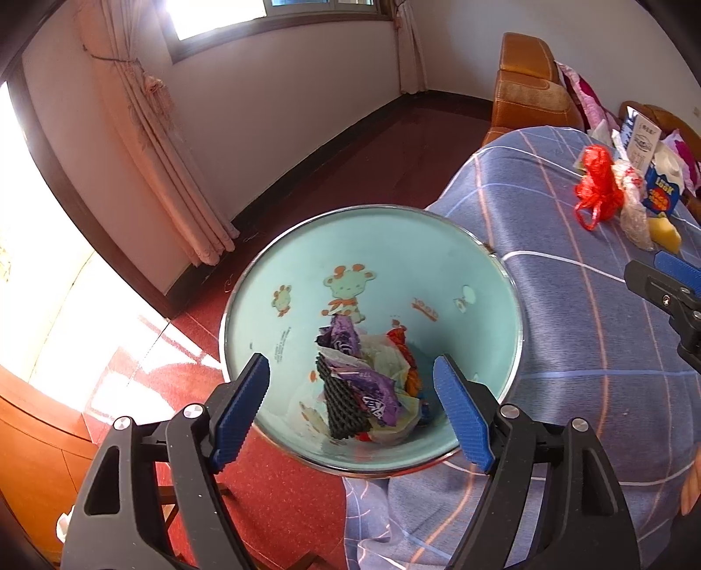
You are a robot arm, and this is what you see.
- So which is further, the spot at pixel (201, 279) or the mint-green trash bin @ (306, 263)?
- The spot at pixel (201, 279).
- Determine whether the spot at pixel (303, 469) is located at a distance greater than 43 cm from the camera.
- Yes.
- The spot at pixel (192, 406) and the spot at pixel (122, 243): which is further from the camera?
- The spot at pixel (122, 243).
- What's the range from the camera to the spot at pixel (476, 419)?
- 7.0 cm.
- the depth at the spot at pixel (253, 379)?
- 9.4 cm.
